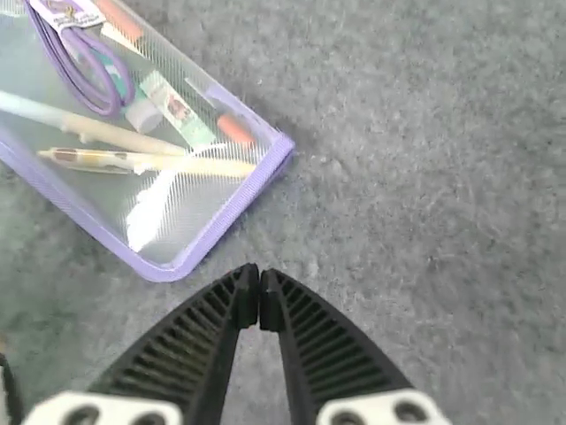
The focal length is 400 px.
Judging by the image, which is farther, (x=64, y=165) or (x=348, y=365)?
(x=64, y=165)

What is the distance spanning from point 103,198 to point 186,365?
8.33 inches

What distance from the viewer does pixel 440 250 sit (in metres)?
0.256

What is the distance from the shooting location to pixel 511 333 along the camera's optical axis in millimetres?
251

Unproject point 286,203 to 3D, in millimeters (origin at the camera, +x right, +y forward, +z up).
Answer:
(6, 263, 3)

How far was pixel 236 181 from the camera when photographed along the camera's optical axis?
263mm

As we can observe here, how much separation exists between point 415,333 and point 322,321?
177mm

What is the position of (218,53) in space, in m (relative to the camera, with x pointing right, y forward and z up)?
(-0.040, 0.271, 0.104)

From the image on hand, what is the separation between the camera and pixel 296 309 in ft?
0.367

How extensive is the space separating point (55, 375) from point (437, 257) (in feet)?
0.868

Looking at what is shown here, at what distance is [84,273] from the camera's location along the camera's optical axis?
0.893 ft

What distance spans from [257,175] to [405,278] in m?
0.115

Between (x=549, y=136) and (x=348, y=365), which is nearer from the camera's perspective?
(x=348, y=365)

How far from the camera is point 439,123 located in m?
0.260

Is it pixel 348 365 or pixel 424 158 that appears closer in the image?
pixel 348 365

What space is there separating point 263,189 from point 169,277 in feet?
0.273

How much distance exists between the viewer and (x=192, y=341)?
0.096 meters

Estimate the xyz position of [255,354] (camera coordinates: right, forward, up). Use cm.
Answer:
(-1.5, 26.1, -9.5)

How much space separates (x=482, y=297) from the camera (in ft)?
0.832

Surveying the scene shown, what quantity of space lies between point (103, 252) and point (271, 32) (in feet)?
0.611

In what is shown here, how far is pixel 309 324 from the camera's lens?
0.343 feet
